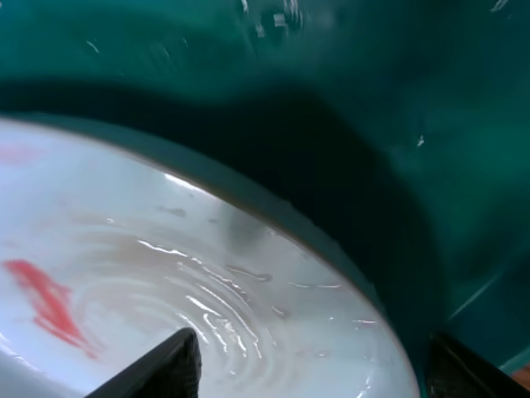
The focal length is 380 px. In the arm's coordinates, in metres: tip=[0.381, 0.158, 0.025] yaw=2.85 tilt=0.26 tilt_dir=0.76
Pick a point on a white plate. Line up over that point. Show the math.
White plate: pixel (98, 257)
Where the gripper would land: (319, 294)
Offset right in the image ≈ -0.069 m
Offset up in the image ≈ 0.003 m
Image right, in the arm's axes = (cos(yaw), sin(yaw)) = (cos(2.85), sin(2.85)) = (-0.958, 0.287)
Image up, in the arm's axes = (-sin(yaw), cos(yaw)) = (-0.287, -0.958)
Move = offset right × image right + offset up × image up = -0.069 × (-0.958, 0.287) + 0.003 × (-0.287, -0.958) = (0.065, -0.023) m
Target = tip + move = (0.381, 0.158) + (0.065, -0.023) = (0.446, 0.135) m
Length of the move = √(0.065² + (-0.023)²) = 0.069 m
Lined up to begin with (within 0.02 m)? 0.069 ≥ 0.02, so no
